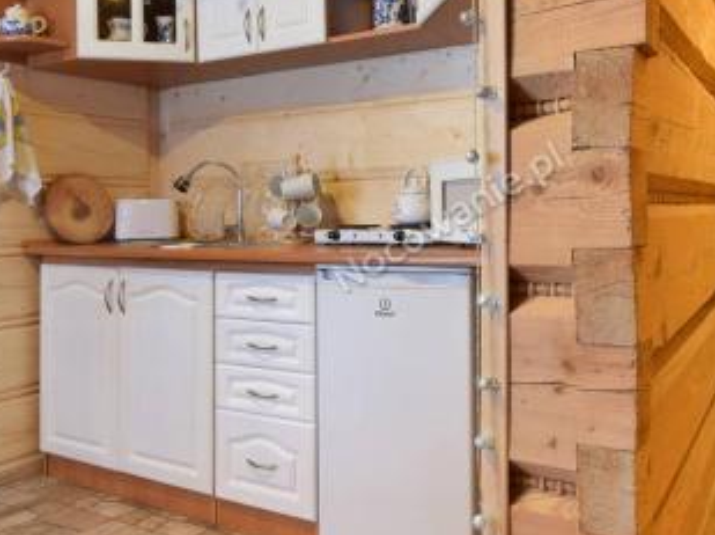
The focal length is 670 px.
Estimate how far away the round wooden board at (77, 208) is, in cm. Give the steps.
Endpoints: (41, 209), (114, 208)
Physical size ~ 28.8 cm
Size in the image = sqrt((114 - 41)**2 + (209 - 208)**2) = 73 px
Depth = focal length * physical size / size in the image = 670 * 28.8 / 73 = 264.3 cm
